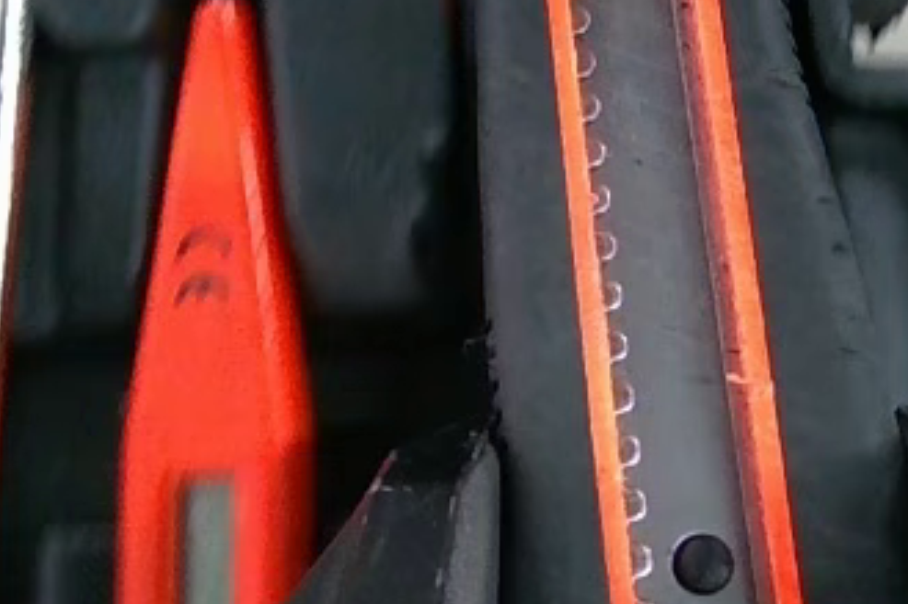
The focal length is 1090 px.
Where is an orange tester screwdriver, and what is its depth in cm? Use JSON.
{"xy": [219, 417], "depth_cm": 10.2}
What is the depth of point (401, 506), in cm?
7.7
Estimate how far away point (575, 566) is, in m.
0.084
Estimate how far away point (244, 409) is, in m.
0.102
